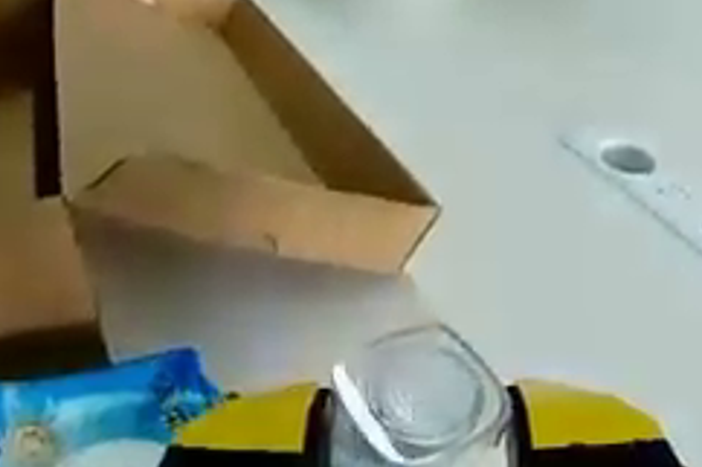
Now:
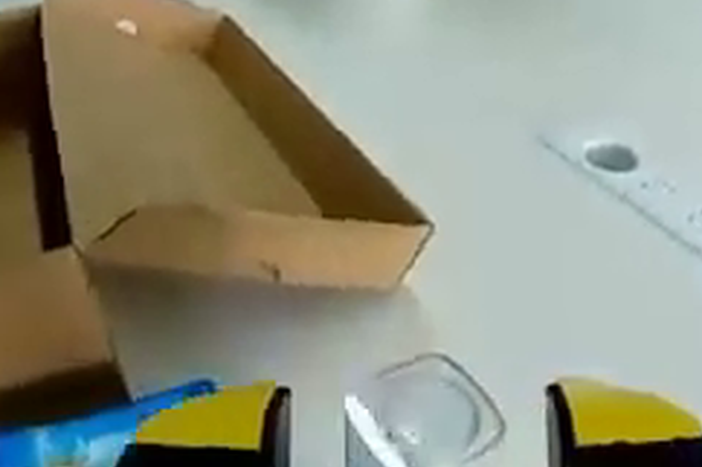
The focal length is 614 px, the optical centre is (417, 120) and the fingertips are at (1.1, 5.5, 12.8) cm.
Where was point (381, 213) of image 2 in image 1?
[387, 190]
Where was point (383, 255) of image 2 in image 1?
[386, 236]
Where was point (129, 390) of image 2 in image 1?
[108, 352]
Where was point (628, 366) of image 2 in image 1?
[614, 370]
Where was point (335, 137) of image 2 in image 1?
[345, 115]
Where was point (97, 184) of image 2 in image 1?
[97, 145]
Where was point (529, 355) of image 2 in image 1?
[531, 345]
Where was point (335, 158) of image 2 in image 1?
[343, 134]
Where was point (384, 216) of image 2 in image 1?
[389, 193]
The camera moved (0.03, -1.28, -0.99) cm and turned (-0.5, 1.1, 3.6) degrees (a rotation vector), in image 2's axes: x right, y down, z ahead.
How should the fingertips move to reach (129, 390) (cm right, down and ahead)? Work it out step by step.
In image 1: (108, 352)
Lens distortion: too large to triangulate
Depth by eye ≈ 22.3 cm
Right of the camera ≈ -12.4 cm
Down from the camera ≈ 11.6 cm
From the fingertips = (right, down, depth) - fingertips = (-12.4, 11.6, 22.3) - (1.1, 5.5, 12.8) = (-13.5, 6.1, 9.5) cm
Between the fingers? no
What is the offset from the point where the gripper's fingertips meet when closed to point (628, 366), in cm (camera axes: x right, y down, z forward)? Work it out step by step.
In image 1: (614, 370)
Lens distortion: too large to triangulate
Depth by eye ≈ 26.6 cm
Right of the camera ≈ 10.1 cm
Down from the camera ≈ 11.9 cm
From the fingertips = (right, down, depth) - fingertips = (10.1, 11.9, 26.6) - (1.1, 5.5, 12.8) = (9.0, 6.4, 13.8) cm
Between the fingers? no
